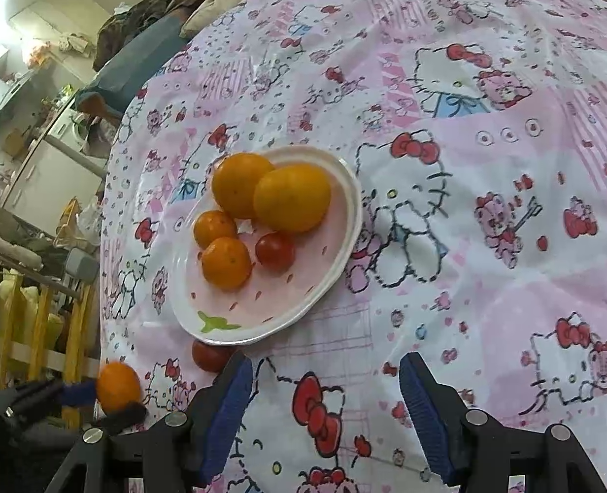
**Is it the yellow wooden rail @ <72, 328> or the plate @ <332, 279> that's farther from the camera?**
yellow wooden rail

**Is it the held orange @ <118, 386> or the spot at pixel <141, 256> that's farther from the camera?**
spot at pixel <141, 256>

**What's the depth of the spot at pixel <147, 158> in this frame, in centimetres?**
45.0

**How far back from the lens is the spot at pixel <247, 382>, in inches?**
4.2

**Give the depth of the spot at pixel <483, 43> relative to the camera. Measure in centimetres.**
23.9

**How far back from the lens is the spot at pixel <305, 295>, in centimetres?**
21.6

